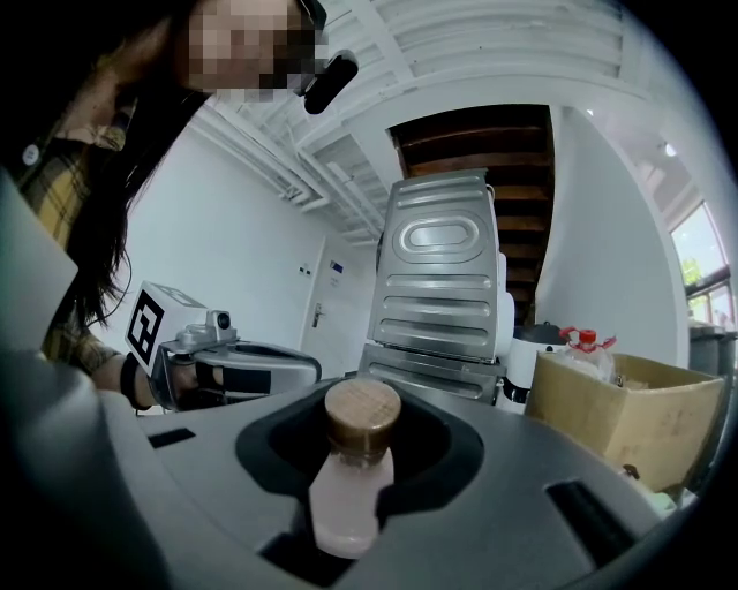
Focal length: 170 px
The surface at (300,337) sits 2.08 m from the camera.
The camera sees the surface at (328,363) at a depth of 2.51 m.
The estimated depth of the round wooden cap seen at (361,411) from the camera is 0.07 m.
